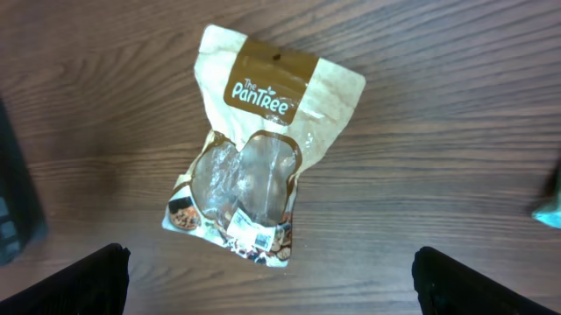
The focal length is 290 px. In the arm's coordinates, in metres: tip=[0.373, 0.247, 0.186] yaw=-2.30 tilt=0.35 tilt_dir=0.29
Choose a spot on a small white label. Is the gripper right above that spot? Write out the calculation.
Small white label: pixel (250, 231)
Going straight down, the gripper lands at: (338, 146)
Error right in the picture ~ -0.079 m
Error up in the picture ~ -0.087 m
Picture right, in the arm's axes = (cos(yaw), sin(yaw)) = (cos(-2.30), sin(-2.30)) = (-0.666, -0.746)
Picture up, in the arm's axes = (-sin(yaw), cos(yaw)) = (0.746, -0.666)
Move = error right * picture right + error up * picture up = -0.079 * (-0.666, -0.746) + (-0.087) * (0.746, -0.666) = (-0.012, 0.117) m
Target = tip + move = (0.373, 0.247) + (-0.012, 0.117) = (0.361, 0.364) m
Length of the move = sqrt((-0.012)**2 + 0.117**2) = 0.118 m
Lined up (within 0.02 m)? 0.118 >= 0.02, so no
